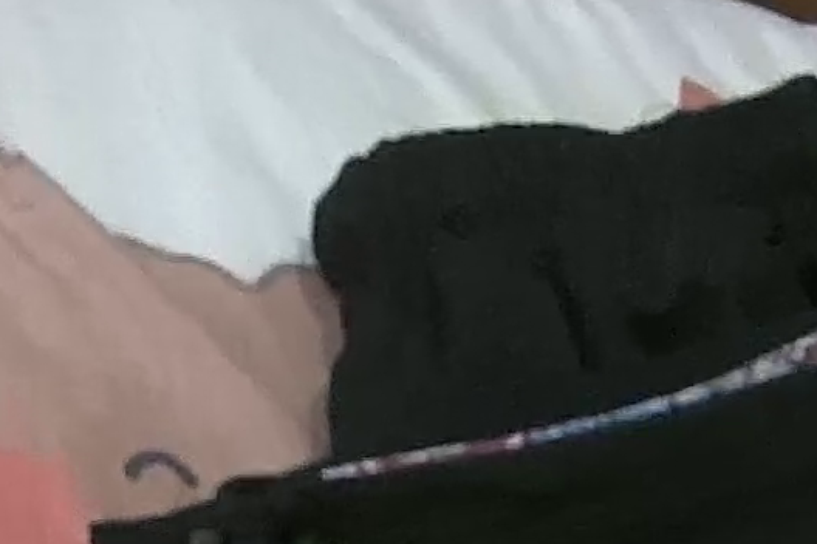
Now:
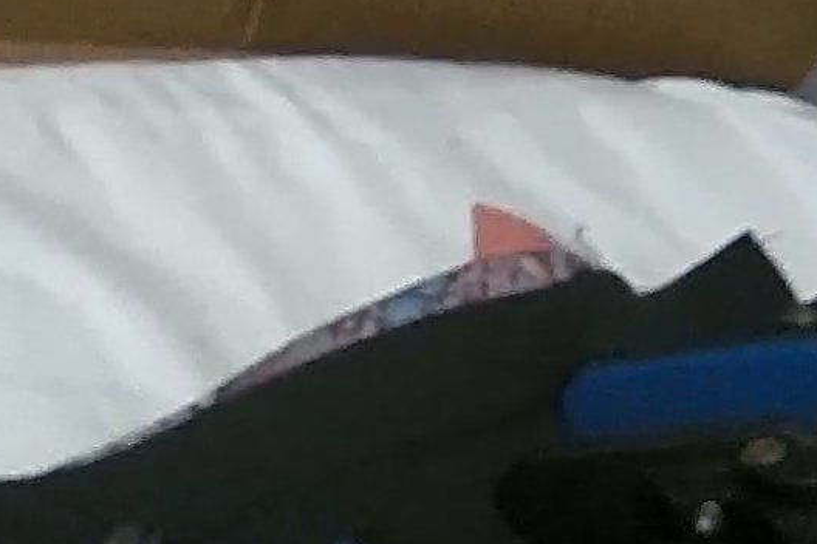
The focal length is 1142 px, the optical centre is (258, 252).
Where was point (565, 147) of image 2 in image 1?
[751, 56]
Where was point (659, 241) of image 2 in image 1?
hidden
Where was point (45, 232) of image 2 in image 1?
[395, 24]
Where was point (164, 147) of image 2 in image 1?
out of view
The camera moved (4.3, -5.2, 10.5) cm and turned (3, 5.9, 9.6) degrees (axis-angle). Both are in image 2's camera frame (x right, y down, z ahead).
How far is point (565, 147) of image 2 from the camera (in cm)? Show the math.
Match in image 1: (751, 56)
Lens distortion: too large to triangulate
Depth ≈ 33.5 cm
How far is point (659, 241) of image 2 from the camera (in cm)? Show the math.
Match in image 1: hidden, so can't triangulate
Depth ≈ 31.7 cm
